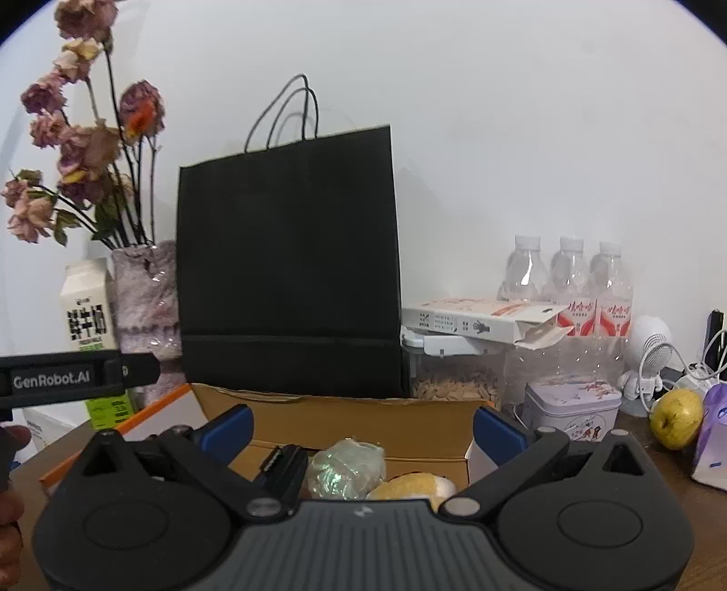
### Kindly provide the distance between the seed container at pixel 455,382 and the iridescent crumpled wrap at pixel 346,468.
6.6 in

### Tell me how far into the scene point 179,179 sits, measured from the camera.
12.9 in

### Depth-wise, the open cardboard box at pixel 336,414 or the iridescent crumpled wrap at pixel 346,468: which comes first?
The iridescent crumpled wrap

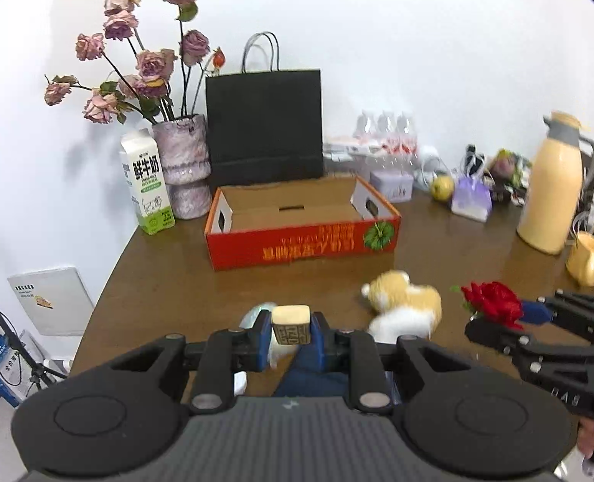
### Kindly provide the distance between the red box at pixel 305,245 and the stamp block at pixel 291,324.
14.0 in

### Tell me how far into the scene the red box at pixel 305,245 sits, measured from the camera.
18.7 in

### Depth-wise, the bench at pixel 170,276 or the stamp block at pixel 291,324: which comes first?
The stamp block

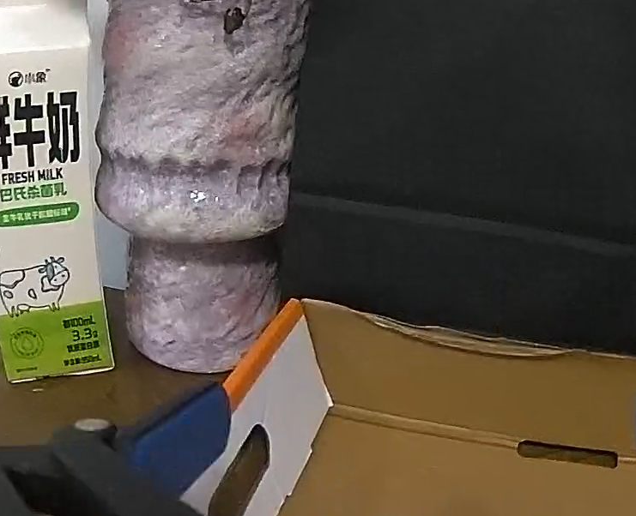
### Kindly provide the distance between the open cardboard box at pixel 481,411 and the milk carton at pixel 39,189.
10.9 in

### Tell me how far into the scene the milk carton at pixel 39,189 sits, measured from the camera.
13.3 in

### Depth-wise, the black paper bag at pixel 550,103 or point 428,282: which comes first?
The black paper bag at pixel 550,103

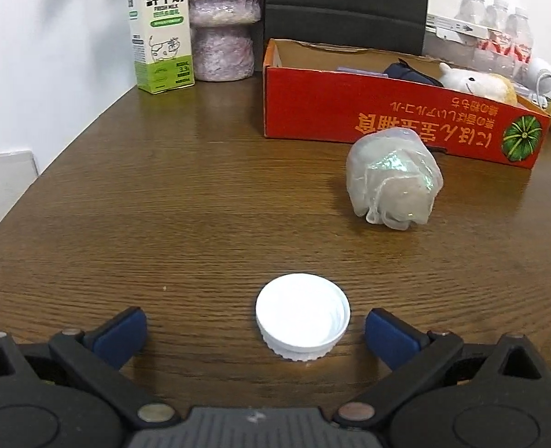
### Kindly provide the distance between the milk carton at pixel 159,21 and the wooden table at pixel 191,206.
13.3 in

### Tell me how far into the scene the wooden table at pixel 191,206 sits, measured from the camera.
9.3 in

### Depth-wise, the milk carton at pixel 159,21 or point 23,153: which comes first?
The milk carton at pixel 159,21

